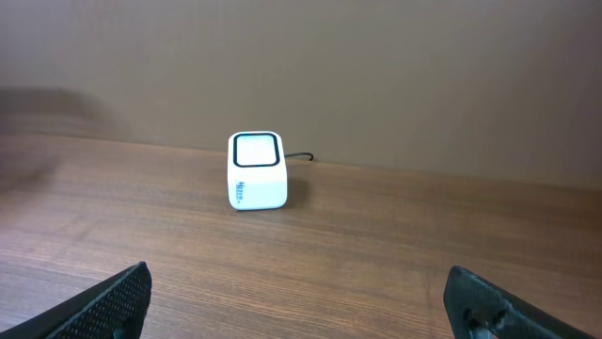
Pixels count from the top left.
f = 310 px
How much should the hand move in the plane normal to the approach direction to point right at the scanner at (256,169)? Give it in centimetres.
Move 6.6 cm to the left and 12.4 cm down.
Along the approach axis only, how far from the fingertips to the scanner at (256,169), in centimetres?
About 35.0 cm along the axis.
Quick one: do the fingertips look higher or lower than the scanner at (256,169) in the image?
In the image, the fingertips appear lower than the scanner at (256,169).
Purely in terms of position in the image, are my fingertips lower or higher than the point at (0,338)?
The fingertips are higher in the image.
